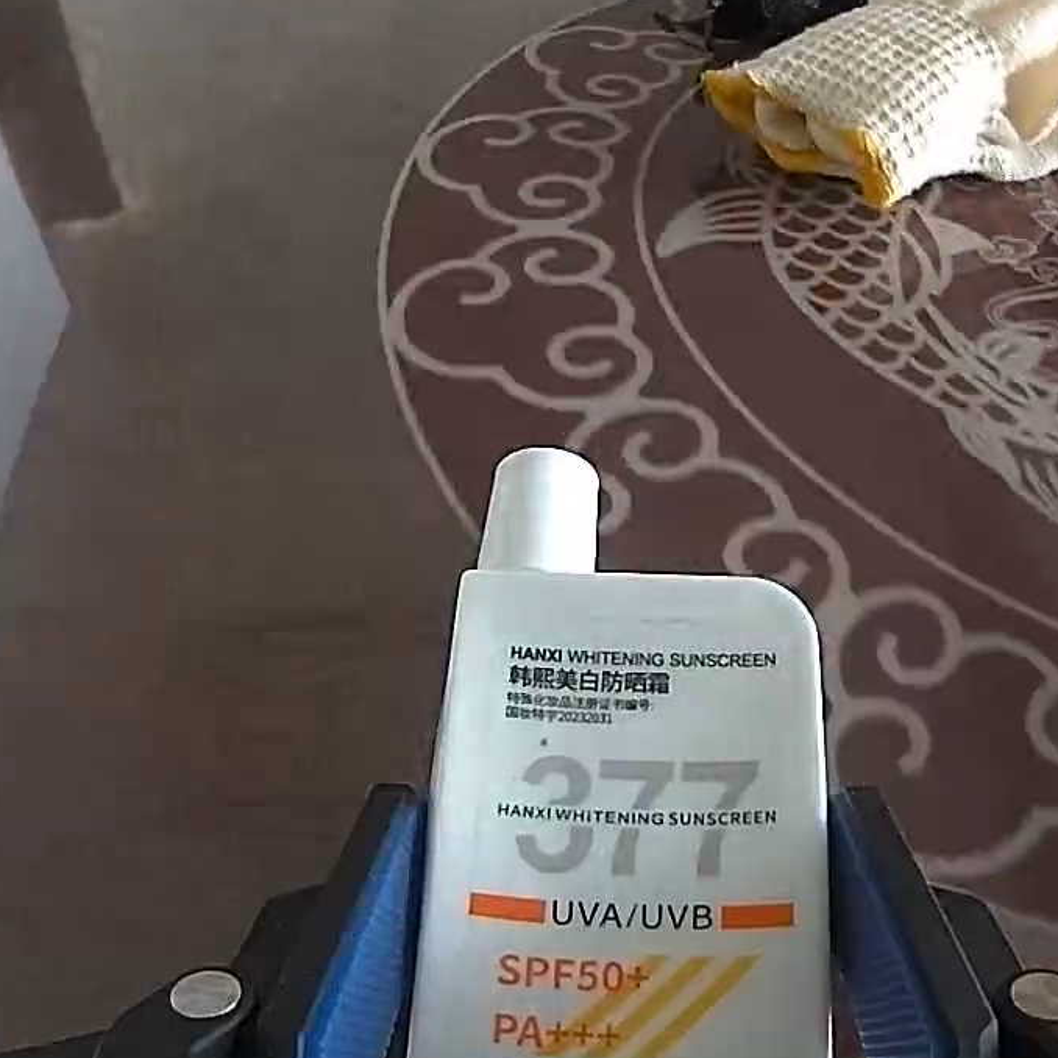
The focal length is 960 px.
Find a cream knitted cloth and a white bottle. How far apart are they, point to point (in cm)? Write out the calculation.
Cream knitted cloth: at (955, 71), depth ≈ 19.7 cm
White bottle: at (618, 1043), depth ≈ 10.0 cm
Gap in the image plane ≈ 18.9 cm
Depth gap = 19.7 − 10.0 = 9.7 cm
Distance = √(gap in the image plane² + depth gap²) = √(18.9² + 9.7²) = 21.2 cm
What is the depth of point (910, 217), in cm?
21.5
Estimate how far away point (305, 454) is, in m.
0.17
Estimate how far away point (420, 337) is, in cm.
18.6
